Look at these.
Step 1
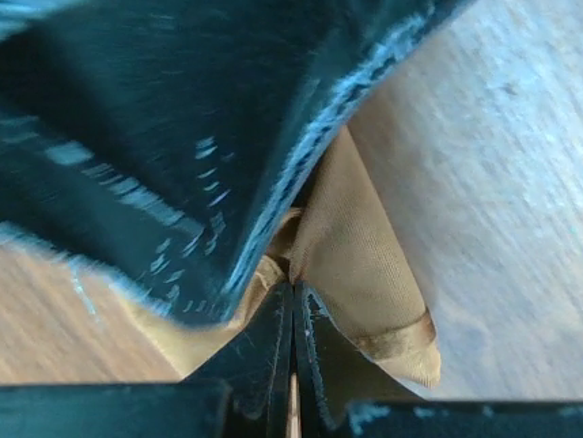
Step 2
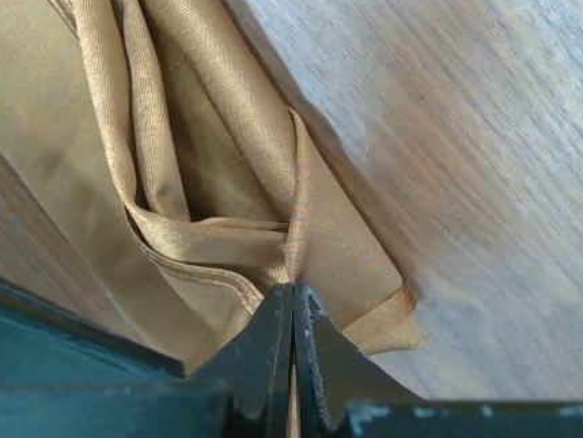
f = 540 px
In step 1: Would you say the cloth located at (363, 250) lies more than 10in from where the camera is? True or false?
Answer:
false
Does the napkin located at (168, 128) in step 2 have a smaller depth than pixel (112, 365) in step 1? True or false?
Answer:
true
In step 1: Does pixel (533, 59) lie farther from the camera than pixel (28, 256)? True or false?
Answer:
false
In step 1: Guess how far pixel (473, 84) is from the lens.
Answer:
5.7in
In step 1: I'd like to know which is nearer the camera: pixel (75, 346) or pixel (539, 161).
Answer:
pixel (539, 161)
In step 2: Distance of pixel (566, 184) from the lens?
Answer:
6.0in
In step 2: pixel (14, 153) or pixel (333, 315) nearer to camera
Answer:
pixel (333, 315)
